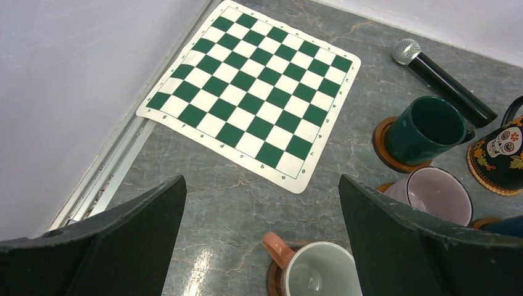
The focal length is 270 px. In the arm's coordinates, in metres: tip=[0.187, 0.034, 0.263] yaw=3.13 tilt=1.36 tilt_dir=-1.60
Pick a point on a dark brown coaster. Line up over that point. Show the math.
Dark brown coaster: pixel (402, 168)
Spot straight below the gripper: (243, 245)
Offset right in the image: about 0.262 m
Offset up in the image: about 0.125 m
Image right, in the arm's axes = (cos(yaw), sin(yaw)) = (cos(3.13), sin(3.13)) = (-1.000, 0.012)
Image up, in the arm's axes = (-sin(yaw), cos(yaw)) = (-0.012, -1.000)
Move = offset right * image right + offset up * image up = 0.262 * (-1.000, 0.012) + 0.125 * (-0.012, -1.000) = (-0.264, -0.122) m
Target = tip + move = (0.187, 0.034) + (-0.264, -0.122) = (-0.077, -0.088) m
Length of the move = sqrt((-0.264)^2 + (-0.122)^2) = 0.291 m
Lined up already (within 0.02 m)? 0.291 >= 0.02, so no
